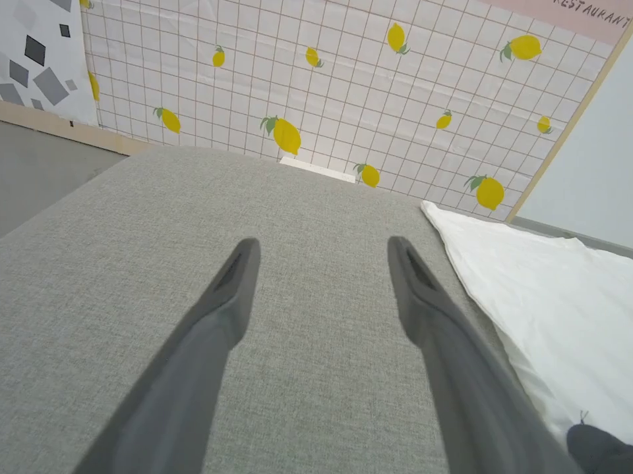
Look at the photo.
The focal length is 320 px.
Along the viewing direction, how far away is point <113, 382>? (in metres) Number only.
0.174
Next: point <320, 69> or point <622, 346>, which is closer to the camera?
point <622, 346>
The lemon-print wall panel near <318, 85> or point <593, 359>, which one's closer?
point <593, 359>
